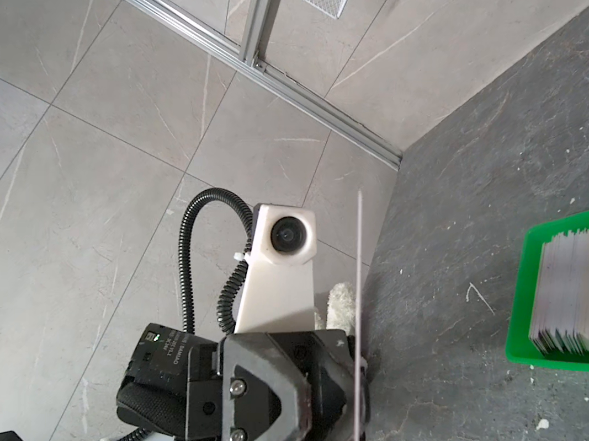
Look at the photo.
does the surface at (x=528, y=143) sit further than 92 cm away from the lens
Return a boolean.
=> false
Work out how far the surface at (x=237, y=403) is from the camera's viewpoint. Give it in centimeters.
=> around 18.1 cm
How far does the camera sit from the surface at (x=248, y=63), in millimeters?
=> around 914 mm
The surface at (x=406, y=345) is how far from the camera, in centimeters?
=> around 54.1 cm
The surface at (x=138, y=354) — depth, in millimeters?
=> around 265 mm
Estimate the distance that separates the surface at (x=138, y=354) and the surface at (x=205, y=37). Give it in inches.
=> around 31.4 in
